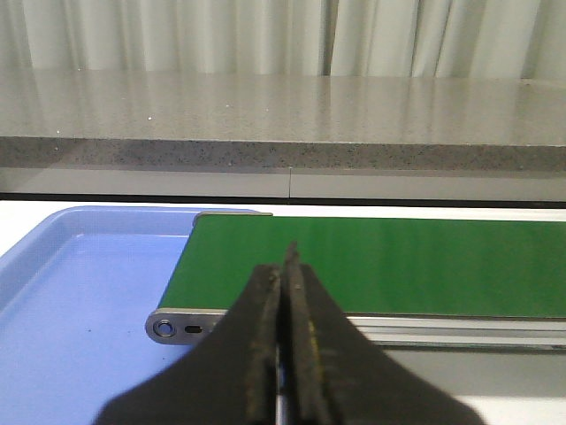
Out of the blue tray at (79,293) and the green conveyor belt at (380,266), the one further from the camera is the blue tray.
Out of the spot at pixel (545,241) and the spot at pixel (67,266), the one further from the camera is the spot at pixel (67,266).
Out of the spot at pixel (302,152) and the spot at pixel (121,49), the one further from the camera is the spot at pixel (121,49).
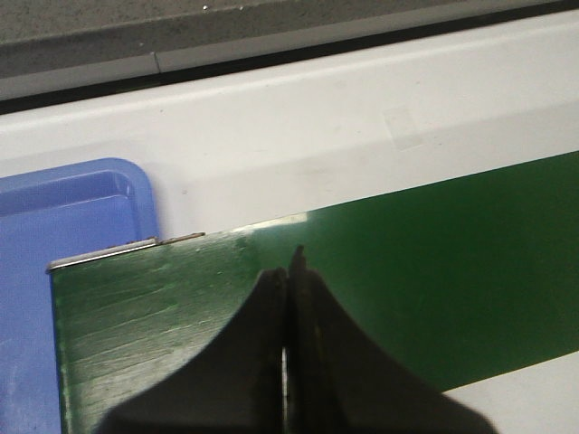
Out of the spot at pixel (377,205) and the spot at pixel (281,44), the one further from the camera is the spot at pixel (281,44).
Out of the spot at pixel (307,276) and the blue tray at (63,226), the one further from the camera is the blue tray at (63,226).
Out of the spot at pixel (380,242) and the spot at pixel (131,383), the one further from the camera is the spot at pixel (380,242).
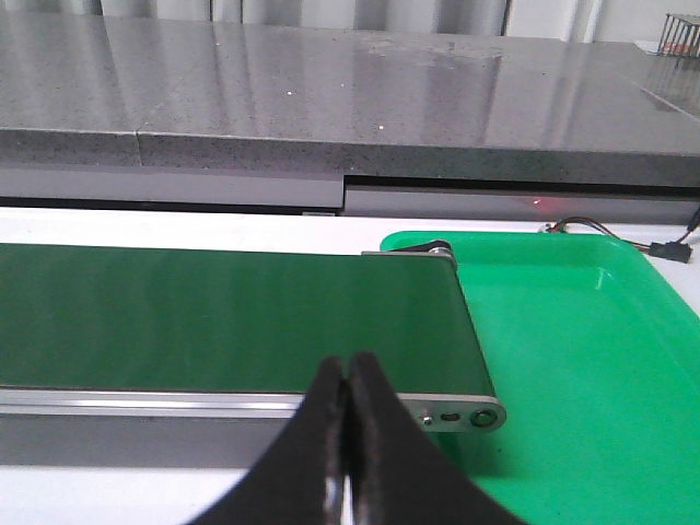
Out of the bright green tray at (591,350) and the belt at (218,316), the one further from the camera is the bright green tray.
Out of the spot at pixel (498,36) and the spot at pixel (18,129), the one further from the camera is the spot at pixel (498,36).
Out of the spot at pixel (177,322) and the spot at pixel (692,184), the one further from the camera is the spot at pixel (692,184).
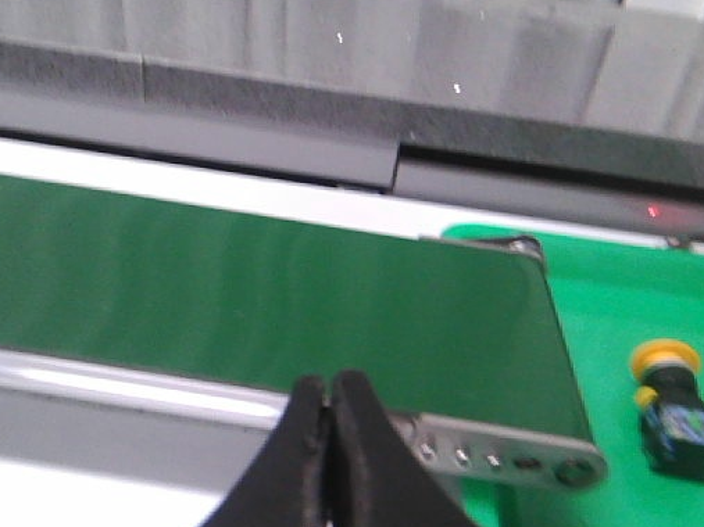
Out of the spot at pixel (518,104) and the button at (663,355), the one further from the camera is the spot at pixel (518,104).
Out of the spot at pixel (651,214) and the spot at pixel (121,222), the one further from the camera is the spot at pixel (651,214).
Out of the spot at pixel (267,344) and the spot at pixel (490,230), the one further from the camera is the spot at pixel (490,230).
